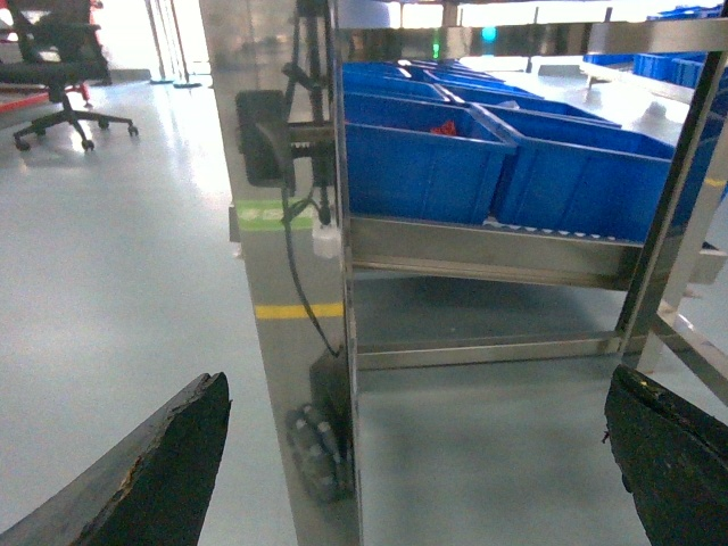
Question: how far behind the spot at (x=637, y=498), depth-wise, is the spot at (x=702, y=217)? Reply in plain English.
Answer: Around 64.6 cm deeper.

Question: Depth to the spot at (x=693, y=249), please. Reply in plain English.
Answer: Maybe 76.7 cm.

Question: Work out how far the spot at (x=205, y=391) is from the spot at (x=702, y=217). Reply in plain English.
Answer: About 87.3 cm.

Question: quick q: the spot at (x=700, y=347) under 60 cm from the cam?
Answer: nope

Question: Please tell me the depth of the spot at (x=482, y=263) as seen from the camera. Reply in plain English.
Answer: About 88.6 cm from the camera.

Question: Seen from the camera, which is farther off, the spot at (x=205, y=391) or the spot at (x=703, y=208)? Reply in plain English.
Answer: The spot at (x=703, y=208) lies farther out.

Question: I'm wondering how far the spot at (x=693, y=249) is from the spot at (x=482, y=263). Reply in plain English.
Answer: Estimated: 35.3 cm.

